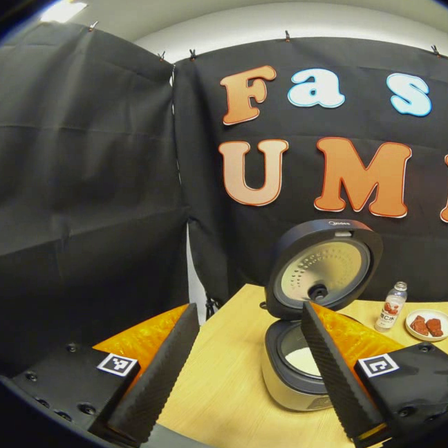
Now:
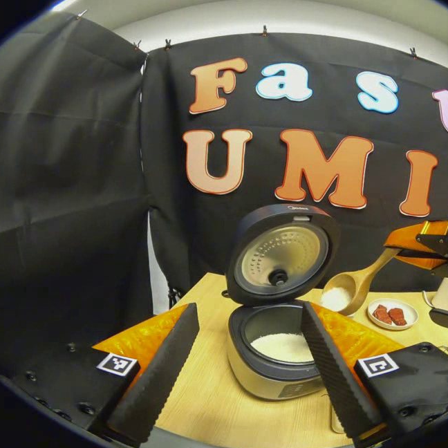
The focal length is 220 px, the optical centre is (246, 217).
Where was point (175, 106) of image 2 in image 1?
[209, 117]
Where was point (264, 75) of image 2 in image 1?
[294, 82]
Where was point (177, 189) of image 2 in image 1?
[215, 201]
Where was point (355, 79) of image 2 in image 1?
[386, 82]
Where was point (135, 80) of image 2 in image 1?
[166, 92]
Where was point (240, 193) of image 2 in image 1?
[280, 204]
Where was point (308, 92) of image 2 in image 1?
[341, 98]
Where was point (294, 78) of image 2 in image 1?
[325, 84]
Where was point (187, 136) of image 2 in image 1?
[222, 148]
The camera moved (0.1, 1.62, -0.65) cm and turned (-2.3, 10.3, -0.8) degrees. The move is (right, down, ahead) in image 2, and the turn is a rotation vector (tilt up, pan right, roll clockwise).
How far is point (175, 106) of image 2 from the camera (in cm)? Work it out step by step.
Match in image 1: (209, 117)
Lens distortion: too large to triangulate
Depth by eye ≈ 90.3 cm
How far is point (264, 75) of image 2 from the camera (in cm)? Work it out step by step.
Match in image 1: (294, 82)
Lens distortion: too large to triangulate
Depth by eye ≈ 76.6 cm
